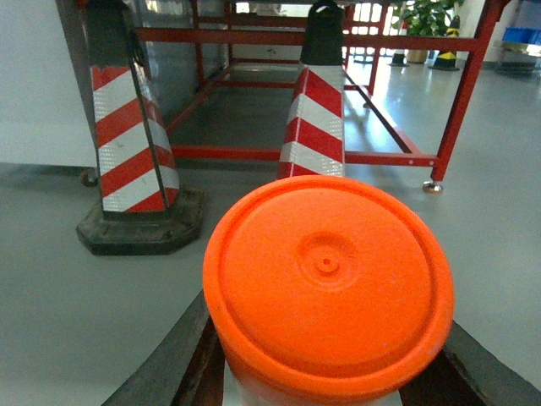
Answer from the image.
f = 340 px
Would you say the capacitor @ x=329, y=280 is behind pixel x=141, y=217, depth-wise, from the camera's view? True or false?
false
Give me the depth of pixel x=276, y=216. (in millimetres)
about 68 millimetres
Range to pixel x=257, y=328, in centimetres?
about 6.1 centimetres
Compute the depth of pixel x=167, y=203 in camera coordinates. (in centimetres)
about 102.5 centimetres
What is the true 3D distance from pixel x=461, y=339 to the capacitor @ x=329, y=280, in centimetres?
about 3.1 centimetres
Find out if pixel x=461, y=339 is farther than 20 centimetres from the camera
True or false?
false
